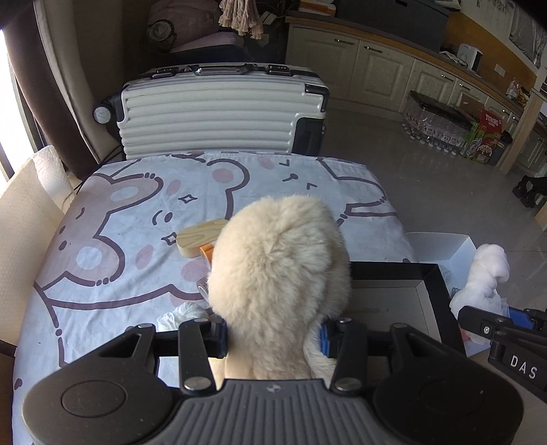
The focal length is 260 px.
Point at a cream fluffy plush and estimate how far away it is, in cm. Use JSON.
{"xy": [280, 274], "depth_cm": 11.1}
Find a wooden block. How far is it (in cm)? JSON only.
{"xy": [194, 237], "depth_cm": 38.6}
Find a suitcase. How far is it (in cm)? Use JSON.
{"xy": [248, 107], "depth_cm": 48.4}
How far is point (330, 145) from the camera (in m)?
0.998
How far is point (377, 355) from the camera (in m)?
0.084
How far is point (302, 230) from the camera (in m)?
0.123
